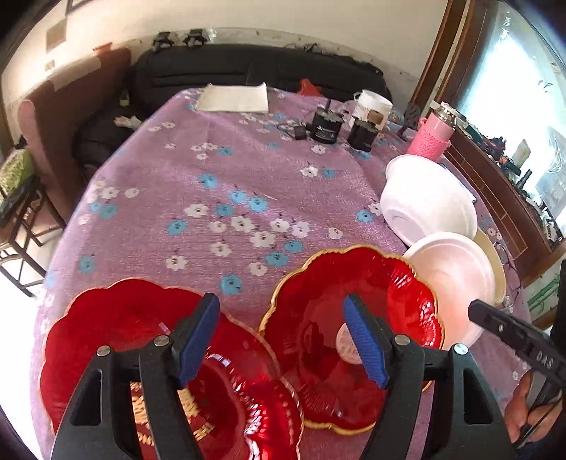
<question>farther from camera: the folded white cloth at (234, 99) or the floral tablecloth at (212, 170)?
Options: the folded white cloth | the floral tablecloth</question>
<answer>the folded white cloth</answer>
<question>What depth does the camera see the dark sofa at (248, 71) at?
Options: 1041 millimeters | 4568 millimeters | 2180 millimeters</question>
<answer>1041 millimeters</answer>
<question>I want the depth gap: how far behind the spot at (262, 202) is the spot at (159, 104)?
Options: 353 millimeters | 764 millimeters</question>
<answer>764 millimeters</answer>
<question>How far are the floral tablecloth at (212, 170) and the dark sofa at (248, 71) from each other?
Options: 1212 millimeters | 1934 millimeters</question>
<answer>1212 millimeters</answer>
<question>the depth at the spot at (315, 397)?
Options: 79 millimeters | 255 millimeters | 142 millimeters</question>
<answer>142 millimeters</answer>
<question>what is distance of the spot at (131, 104) to the camera
Options: 958 millimeters | 629 millimeters</question>
<answer>958 millimeters</answer>
<question>What's the distance to the spot at (247, 98) from the camera position?
Options: 225 millimeters | 463 millimeters | 110 millimeters</question>
<answer>463 millimeters</answer>
<question>Is the spot at (284, 195) nearer than 200 millimeters to the camera or not?
Options: No | Yes</question>
<answer>No</answer>
